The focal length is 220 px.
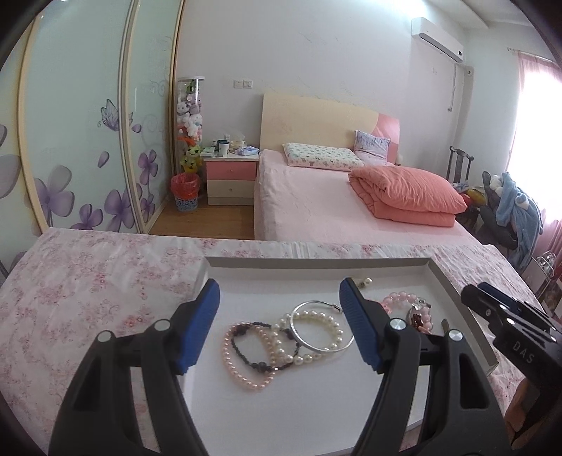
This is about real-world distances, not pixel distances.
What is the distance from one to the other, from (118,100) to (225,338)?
142.4cm

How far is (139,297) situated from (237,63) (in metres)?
2.09

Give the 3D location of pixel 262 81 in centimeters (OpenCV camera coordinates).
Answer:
(-16.4, -137.0, 165.6)

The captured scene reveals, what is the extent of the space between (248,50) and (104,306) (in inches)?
85.05

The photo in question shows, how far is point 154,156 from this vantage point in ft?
4.93

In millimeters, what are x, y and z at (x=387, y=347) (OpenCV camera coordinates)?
(38, 42, 61)

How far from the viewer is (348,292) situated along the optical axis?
3.88 inches

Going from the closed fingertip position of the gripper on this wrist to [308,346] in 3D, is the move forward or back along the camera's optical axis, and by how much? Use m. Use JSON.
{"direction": "forward", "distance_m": 0.053}

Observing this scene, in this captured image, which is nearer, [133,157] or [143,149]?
[133,157]

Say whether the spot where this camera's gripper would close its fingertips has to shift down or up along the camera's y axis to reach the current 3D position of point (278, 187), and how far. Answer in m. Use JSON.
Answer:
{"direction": "up", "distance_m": 0.288}

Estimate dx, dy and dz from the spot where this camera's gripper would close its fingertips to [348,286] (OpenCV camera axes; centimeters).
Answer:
(3.4, -0.7, -3.2)

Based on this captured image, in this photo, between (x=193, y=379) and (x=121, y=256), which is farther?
(x=121, y=256)

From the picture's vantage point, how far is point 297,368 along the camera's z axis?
166mm

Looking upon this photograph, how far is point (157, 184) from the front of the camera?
5.360ft

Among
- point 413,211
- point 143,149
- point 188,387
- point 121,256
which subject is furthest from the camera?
point 143,149

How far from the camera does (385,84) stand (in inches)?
67.59

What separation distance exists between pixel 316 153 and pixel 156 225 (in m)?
1.45

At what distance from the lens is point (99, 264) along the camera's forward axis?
23.2 cm

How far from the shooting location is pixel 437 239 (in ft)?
3.19

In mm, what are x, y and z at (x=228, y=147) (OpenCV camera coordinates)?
(-456, -713, 1758)

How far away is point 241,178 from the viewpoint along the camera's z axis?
178.9 cm

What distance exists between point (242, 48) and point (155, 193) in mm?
1539

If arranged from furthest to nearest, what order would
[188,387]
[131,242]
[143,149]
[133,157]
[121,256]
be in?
[143,149]
[133,157]
[131,242]
[121,256]
[188,387]

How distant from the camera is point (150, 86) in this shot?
114.4cm

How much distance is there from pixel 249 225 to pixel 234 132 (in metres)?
0.94

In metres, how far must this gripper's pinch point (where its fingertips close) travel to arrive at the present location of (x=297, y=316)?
0.10

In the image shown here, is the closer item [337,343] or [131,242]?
[337,343]
